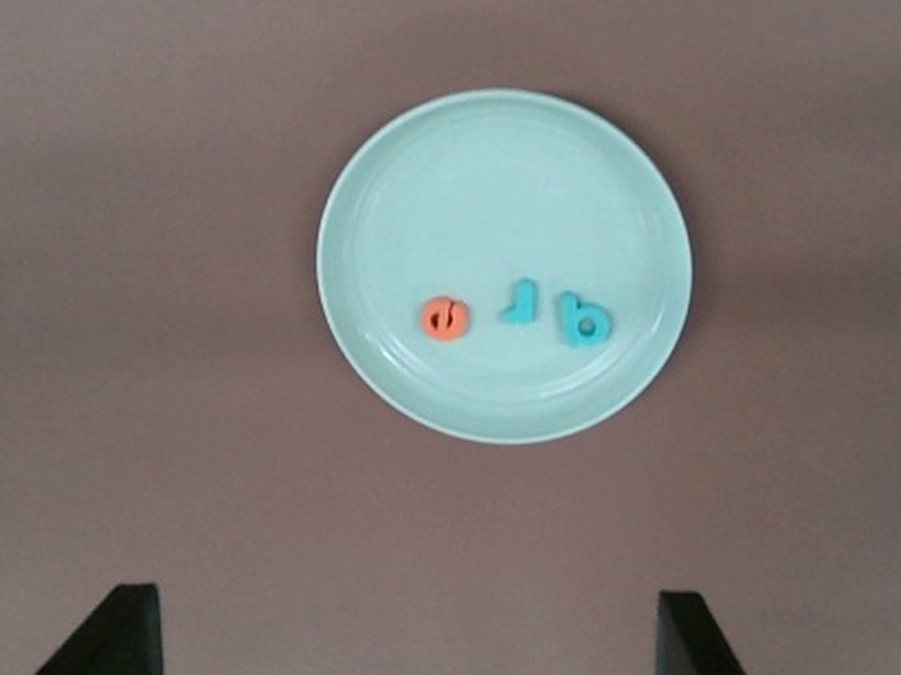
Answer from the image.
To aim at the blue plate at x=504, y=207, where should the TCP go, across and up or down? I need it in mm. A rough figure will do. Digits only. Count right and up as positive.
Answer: (+30, +75)
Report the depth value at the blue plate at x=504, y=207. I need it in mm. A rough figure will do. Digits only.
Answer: 458
